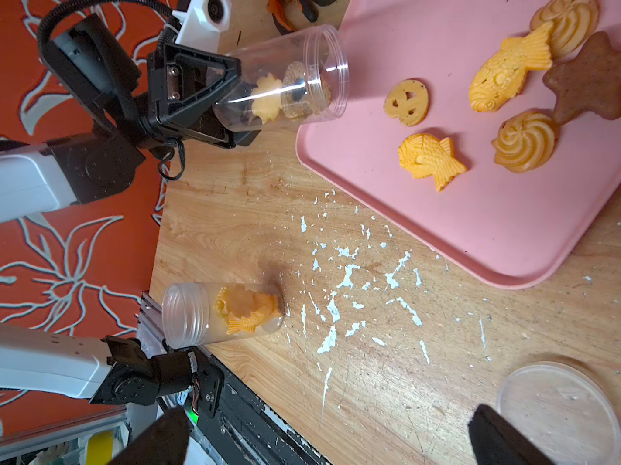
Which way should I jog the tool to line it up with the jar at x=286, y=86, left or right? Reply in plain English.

To grasp the jar at x=286, y=86, the jaws have to slide left.

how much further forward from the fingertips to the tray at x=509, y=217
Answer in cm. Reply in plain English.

For the fingertips to be even with the tray at x=509, y=217, the arm must advance 15.1 cm.

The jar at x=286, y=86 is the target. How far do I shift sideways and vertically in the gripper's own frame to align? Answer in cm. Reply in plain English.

The in-plane displacement from the gripper axis to the jar at x=286, y=86 amounts to 4.2 cm to the left and 9.6 cm up.

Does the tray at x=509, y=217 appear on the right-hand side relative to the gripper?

yes

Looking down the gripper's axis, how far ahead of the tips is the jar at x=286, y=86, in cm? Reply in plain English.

The along-axis distance from the fingertips to the jar at x=286, y=86 works out to 24.0 cm.

